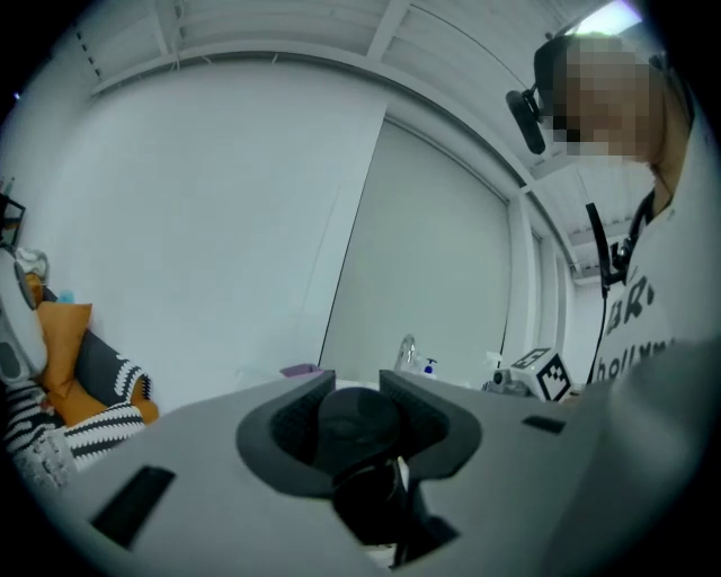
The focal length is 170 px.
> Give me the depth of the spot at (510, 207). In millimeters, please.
1367 mm.
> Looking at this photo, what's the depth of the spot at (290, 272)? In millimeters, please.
536 mm.
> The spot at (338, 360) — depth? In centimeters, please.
73.9 cm.
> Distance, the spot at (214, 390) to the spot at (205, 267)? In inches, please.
16.3 in.
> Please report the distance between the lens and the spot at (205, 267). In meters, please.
0.444 m.
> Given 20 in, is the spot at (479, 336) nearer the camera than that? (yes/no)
No.
